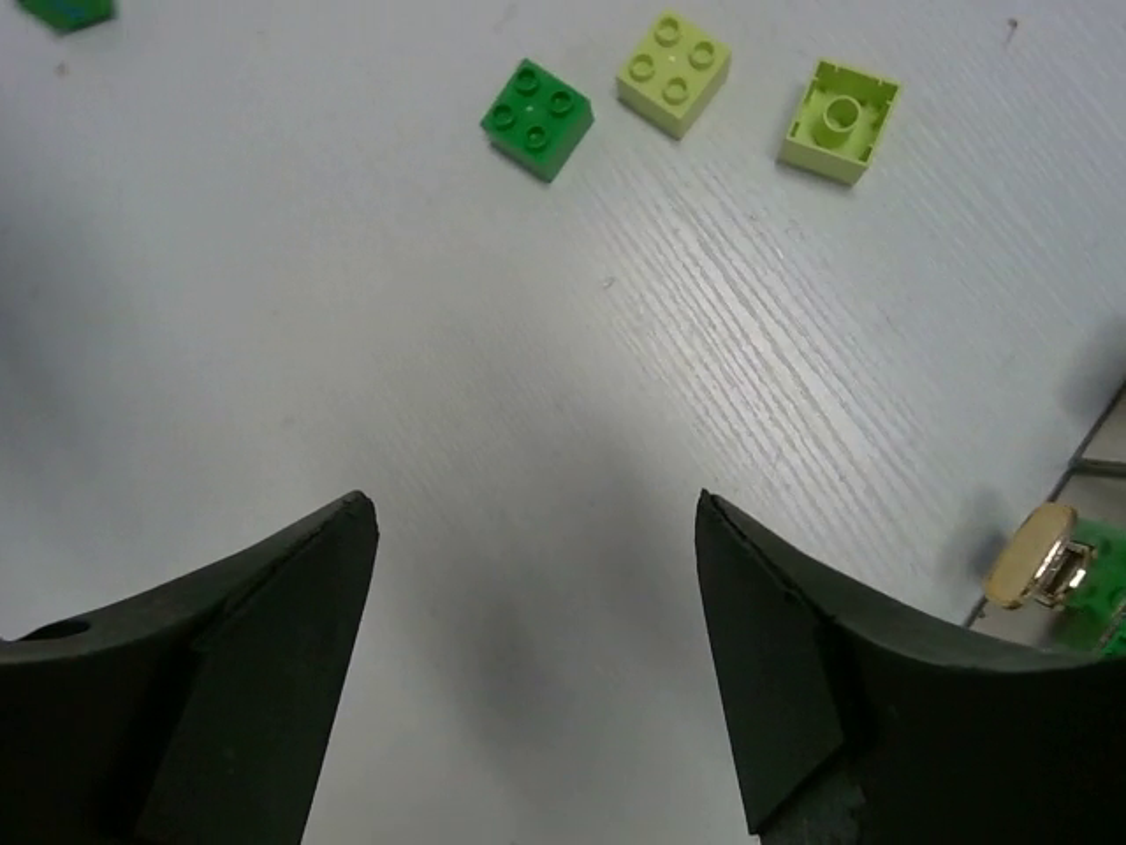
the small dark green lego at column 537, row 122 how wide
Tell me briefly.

Around 35mm across.

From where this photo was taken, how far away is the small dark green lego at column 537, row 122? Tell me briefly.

266mm or so.

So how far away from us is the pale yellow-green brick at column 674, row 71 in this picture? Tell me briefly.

258mm.

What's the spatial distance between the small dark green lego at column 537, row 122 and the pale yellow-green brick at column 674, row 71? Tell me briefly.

Somewhere around 55mm.

